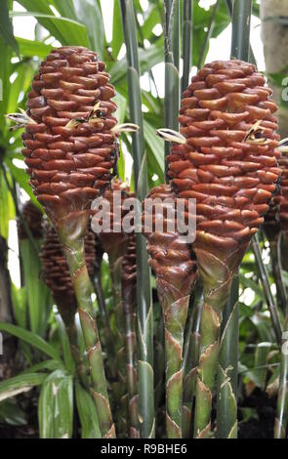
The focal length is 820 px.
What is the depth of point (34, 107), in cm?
86.0
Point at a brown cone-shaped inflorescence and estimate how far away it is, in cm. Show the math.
Pixel: (226, 160)
Opposite edges: (222, 281), (229, 61)
Apparent size = sqrt((229 - 222)^2 + (281 - 61)^2) = 220 px
Actual size ≈ 21.5 cm
Depth = focal length * actual size / apparent size = 820 * 21.5 / 220 = 80.1 cm
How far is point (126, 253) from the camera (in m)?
1.127
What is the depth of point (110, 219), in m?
1.011
